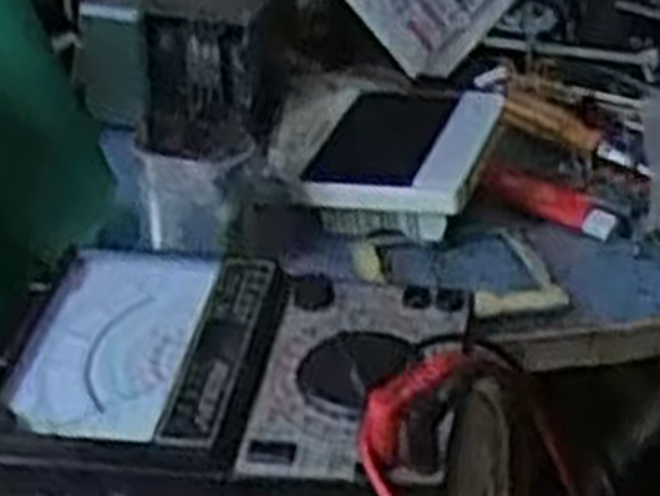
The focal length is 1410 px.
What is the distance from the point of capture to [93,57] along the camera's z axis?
29.06 inches

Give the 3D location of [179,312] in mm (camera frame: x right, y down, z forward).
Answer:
(-57, 24, 545)

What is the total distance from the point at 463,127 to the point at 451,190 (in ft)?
0.18

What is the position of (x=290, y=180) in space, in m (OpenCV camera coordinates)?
(-0.018, -0.031, 0.648)

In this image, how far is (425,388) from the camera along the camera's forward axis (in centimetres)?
46.8

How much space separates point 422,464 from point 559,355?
16.8 cm

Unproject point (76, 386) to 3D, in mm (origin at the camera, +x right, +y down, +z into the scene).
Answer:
(-89, 49, 514)

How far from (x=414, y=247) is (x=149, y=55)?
0.588 ft

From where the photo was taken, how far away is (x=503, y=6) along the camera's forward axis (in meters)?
0.82

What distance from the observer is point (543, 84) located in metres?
0.77

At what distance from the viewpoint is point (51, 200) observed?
64.3 centimetres

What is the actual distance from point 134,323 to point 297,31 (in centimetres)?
34.2

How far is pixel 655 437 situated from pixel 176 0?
0.41 metres

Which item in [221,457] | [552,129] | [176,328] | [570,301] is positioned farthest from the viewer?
[552,129]

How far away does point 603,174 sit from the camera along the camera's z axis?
0.71m

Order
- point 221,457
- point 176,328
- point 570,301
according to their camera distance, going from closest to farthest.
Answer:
point 221,457, point 176,328, point 570,301

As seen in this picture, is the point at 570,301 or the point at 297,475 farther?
the point at 570,301

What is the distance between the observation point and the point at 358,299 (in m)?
0.55

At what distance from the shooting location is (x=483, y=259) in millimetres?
651

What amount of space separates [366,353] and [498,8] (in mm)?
350

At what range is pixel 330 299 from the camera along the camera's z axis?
1.816 feet

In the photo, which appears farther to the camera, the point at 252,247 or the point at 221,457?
the point at 252,247
